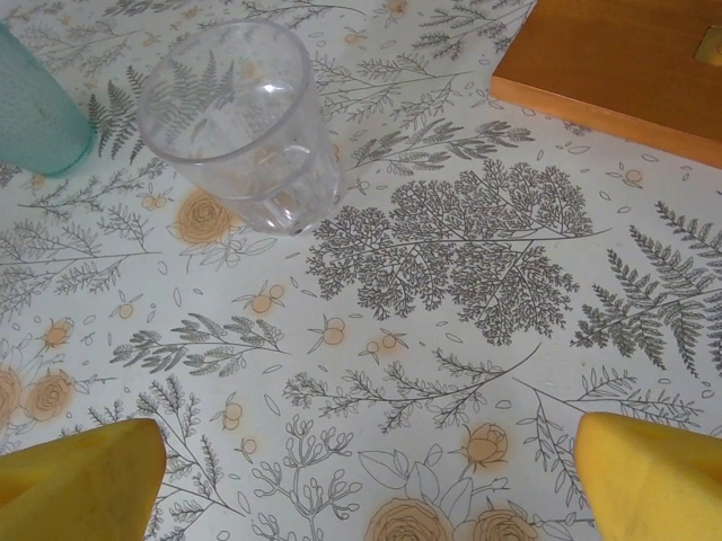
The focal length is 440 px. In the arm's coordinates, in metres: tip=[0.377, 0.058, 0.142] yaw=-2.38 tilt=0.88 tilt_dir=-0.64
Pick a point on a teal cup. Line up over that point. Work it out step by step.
Teal cup: pixel (46, 134)
Where the gripper would land: (423, 454)
Gap right in the image ≈ -0.233 m
Gap up in the image ≈ 0.200 m
Image right, in the arm's axes = (cos(yaw), sin(yaw)) = (cos(-2.38), sin(-2.38)) = (-0.724, -0.690)
Image up, in the arm's axes = (-sin(yaw), cos(yaw)) = (0.690, -0.724)
Move = gap right · image right + gap up · image up = -0.233 · (-0.724, -0.690) + 0.200 · (0.690, -0.724) = (0.307, 0.016) m
New position = tip + move = (0.377, 0.058) + (0.307, 0.016) = (0.684, 0.074) m
Distance to move = √(0.307² + 0.016²) = 0.307 m
Lined up to begin with (within 0.02 m)? 0.307 ≥ 0.02, so no
